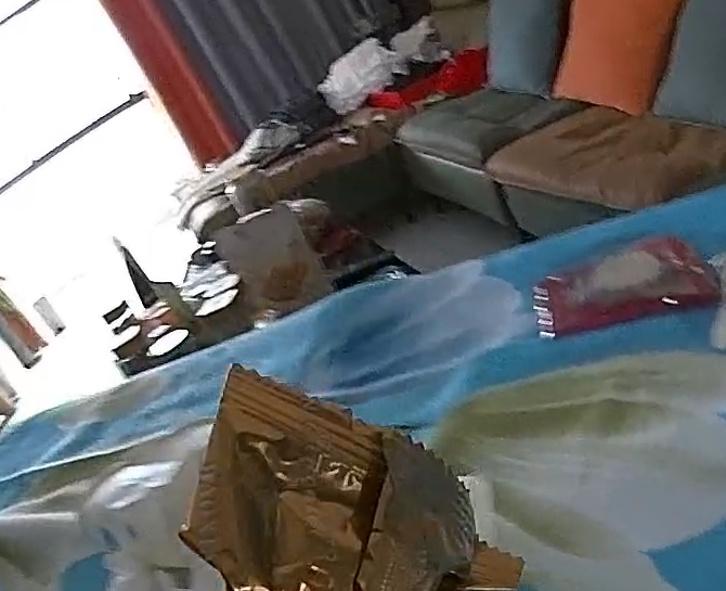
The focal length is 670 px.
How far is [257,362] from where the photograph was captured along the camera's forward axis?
15.06 inches

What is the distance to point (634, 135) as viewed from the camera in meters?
1.368

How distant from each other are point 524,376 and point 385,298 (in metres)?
0.126

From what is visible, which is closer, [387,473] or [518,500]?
[387,473]

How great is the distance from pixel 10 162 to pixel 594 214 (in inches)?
133.21

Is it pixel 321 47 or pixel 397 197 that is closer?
pixel 397 197

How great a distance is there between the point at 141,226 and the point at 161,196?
0.716 feet

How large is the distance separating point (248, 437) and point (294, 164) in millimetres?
2172

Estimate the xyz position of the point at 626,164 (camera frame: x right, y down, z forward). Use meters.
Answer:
(0.522, -0.283, 1.250)

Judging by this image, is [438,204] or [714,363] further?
[438,204]

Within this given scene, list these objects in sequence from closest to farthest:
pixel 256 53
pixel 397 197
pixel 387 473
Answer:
pixel 387 473 < pixel 397 197 < pixel 256 53

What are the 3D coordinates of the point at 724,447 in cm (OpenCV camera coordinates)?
(11.6, 4.2, 18.7)

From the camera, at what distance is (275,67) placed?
3404 mm

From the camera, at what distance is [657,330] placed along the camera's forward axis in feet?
0.824

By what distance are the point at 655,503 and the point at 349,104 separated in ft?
9.123

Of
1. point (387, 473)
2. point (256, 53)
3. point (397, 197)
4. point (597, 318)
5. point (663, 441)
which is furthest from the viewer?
point (256, 53)

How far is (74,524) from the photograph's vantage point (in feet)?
0.997

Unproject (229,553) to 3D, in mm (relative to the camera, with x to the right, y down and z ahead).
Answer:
(-22, 41, 100)

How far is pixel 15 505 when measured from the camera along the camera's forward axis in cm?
36.0

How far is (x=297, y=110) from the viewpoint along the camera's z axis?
2.915 metres

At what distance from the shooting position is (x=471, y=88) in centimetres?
228.3

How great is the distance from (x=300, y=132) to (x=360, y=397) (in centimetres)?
250.2

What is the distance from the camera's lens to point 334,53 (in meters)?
3.444
